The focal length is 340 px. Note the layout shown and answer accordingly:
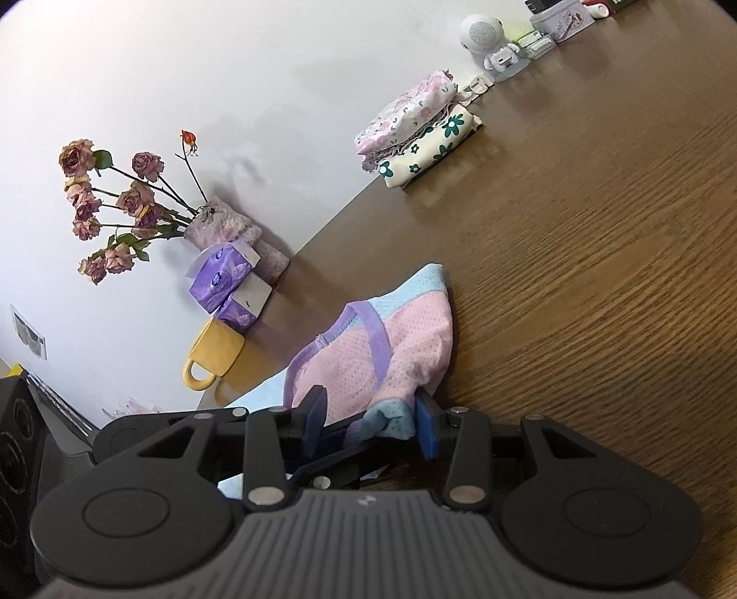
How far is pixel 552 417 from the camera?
11.4cm

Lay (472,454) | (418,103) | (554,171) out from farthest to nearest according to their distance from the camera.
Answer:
(418,103) → (554,171) → (472,454)

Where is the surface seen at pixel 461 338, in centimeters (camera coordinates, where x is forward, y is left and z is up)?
(18.2, -5.0, -1.4)

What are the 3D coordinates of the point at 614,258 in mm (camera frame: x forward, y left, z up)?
(130, -115, 25)

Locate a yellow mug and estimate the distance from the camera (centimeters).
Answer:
[214, 355], 58.3 centimeters

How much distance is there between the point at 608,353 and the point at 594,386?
15mm

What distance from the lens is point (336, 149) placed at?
2.170ft

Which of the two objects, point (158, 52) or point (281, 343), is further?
point (158, 52)

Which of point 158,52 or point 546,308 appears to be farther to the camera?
point 158,52

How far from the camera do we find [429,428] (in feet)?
0.337

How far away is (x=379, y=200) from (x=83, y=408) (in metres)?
2.695

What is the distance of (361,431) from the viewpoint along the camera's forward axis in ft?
0.430

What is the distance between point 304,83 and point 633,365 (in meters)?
0.712

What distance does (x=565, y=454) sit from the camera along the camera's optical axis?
0.071 metres

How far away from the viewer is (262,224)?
0.794 m

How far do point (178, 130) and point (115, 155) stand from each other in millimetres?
246

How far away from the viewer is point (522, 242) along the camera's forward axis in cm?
19.3

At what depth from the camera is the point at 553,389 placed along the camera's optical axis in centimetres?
12.1
